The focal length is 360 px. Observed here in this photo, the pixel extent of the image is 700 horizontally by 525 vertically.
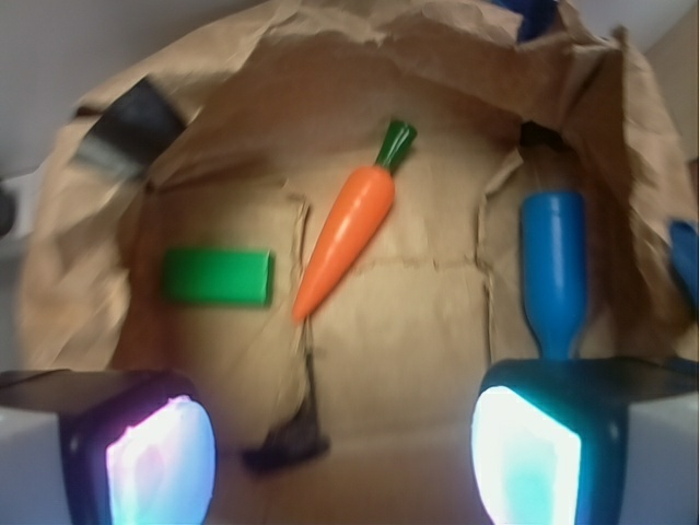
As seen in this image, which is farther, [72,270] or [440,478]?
[440,478]

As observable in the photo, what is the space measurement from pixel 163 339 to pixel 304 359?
0.08 m

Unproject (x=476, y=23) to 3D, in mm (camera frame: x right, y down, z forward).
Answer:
(61, -104, 146)

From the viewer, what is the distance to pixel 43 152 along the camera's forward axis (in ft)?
0.79

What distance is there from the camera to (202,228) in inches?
8.51

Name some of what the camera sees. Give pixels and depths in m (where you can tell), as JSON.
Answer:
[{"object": "crumpled brown paper tray", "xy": [360, 66]}, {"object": "flat green rectangular block", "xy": [218, 277], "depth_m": 0.208}, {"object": "smooth solid-blue toy bottle", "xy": [552, 268], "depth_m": 0.190}]

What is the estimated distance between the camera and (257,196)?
0.716 feet

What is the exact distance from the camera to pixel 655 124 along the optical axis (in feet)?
0.38

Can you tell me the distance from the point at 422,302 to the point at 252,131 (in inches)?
5.55

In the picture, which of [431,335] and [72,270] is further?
[431,335]

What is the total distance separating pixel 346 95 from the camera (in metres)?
0.20

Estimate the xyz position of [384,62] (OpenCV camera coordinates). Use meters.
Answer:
(0.027, -0.107, 0.184)

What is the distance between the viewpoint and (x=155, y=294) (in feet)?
0.69

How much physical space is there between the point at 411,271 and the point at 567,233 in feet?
0.28

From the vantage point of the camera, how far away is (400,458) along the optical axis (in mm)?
198

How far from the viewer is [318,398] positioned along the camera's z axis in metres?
0.20

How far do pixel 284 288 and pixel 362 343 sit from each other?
2.18 inches
